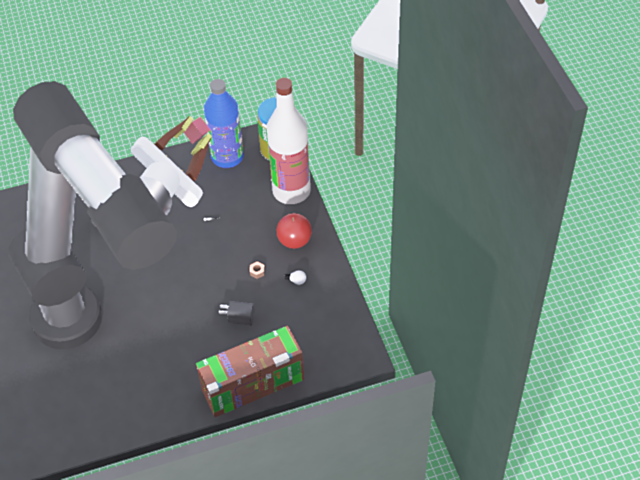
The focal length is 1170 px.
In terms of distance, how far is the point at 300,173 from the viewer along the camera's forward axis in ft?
7.413

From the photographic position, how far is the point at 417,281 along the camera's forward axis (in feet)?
9.246

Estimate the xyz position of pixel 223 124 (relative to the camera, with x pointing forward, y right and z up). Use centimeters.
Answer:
(228.2, -18.8, 22.5)

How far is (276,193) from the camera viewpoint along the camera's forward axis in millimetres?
2319

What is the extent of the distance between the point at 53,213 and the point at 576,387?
5.545 feet

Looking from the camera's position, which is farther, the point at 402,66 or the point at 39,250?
the point at 402,66

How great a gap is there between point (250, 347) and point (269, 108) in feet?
1.758

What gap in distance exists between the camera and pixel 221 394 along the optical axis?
1.996 metres

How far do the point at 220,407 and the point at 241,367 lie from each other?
0.088 meters

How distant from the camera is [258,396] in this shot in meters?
2.057

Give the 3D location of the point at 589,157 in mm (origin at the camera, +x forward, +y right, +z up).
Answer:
(3566, 820, 251)

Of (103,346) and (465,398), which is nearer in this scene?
(103,346)

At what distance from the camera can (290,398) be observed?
2.064 metres

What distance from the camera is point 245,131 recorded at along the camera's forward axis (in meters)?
2.443

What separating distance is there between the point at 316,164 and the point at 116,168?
72.15 inches

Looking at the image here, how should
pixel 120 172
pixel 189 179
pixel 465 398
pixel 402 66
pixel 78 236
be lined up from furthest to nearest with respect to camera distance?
pixel 465 398 → pixel 402 66 → pixel 78 236 → pixel 189 179 → pixel 120 172

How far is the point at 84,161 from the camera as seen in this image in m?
1.760
